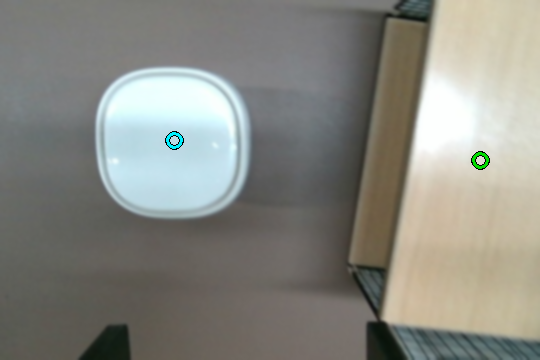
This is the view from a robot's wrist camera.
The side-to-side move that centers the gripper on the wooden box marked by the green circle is 17.3 cm right.
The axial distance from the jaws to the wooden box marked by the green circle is 17.6 cm.
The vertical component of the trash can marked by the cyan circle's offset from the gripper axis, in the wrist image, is 6.3 cm up.
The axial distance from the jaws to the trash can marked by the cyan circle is 19.8 cm.
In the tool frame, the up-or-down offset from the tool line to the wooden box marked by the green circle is 4.8 cm up.
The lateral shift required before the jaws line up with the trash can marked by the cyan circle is 8.0 cm left.
